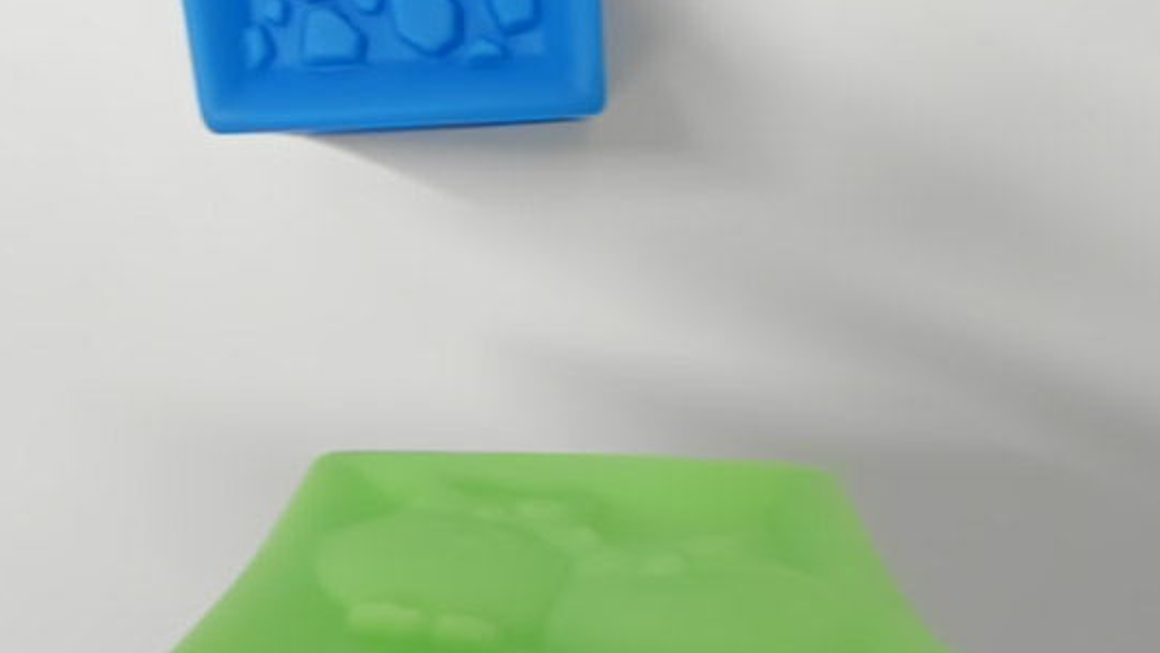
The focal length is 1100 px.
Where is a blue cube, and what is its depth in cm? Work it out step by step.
Location: (319, 37)
Edges: (191, 36), (601, 36)
Size in pixels = 601 - 191 = 410 px
True size ≈ 5.3 cm
Depth = focal length · true size / size in pixels = 1100 · 5.3 / 410 = 14.2 cm
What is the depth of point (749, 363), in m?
0.208
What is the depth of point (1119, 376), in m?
0.209
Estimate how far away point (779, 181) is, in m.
0.199
